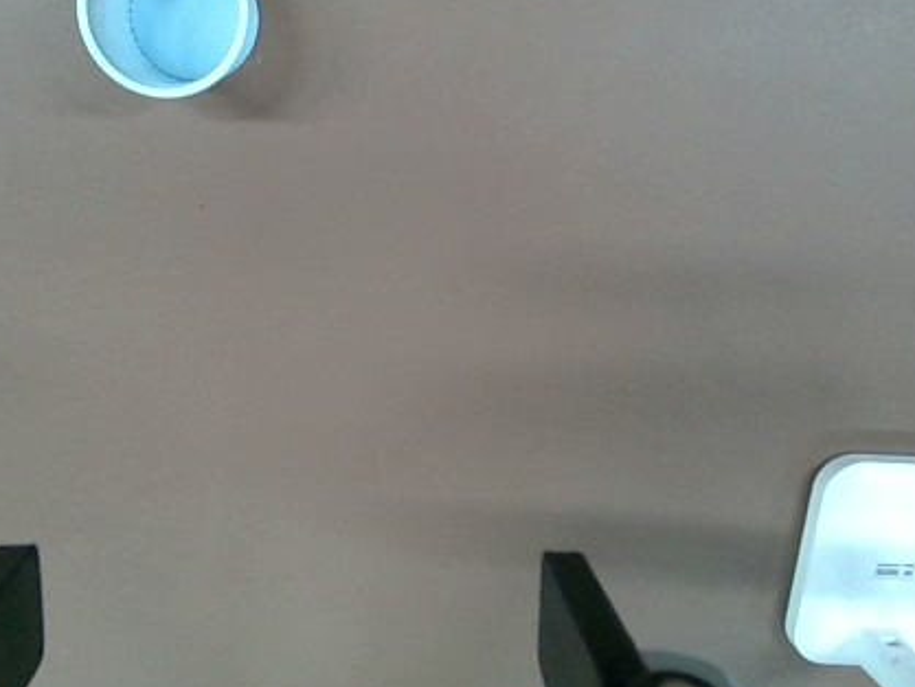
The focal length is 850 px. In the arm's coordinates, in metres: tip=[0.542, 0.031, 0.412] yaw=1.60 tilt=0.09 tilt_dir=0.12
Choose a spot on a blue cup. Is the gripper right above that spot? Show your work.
Blue cup: at (170, 7)
Where the gripper would land: (328, 224)
Gap right in the picture ≈ -0.097 m
Gap up in the picture ≈ 0.140 m
Picture right, in the arm's axes = (cos(yaw), sin(yaw)) = (cos(1.60), sin(1.60)) = (-0.029, 1.000)
Picture up, in the arm's axes = (-sin(yaw), cos(yaw)) = (-1.000, -0.029)
Move = gap right · picture right + gap up · picture up = -0.097 · (-0.029, 1.000) + 0.140 · (-1.000, -0.029) = (-0.137, -0.101) m
New position = tip + move = (0.542, 0.031) + (-0.137, -0.101) = (0.405, -0.070) m
Length of the move = √((-0.137)² + (-0.101)²) = 0.170 m
Lined up (within 0.02 m)? 0.170 ≥ 0.02, so no
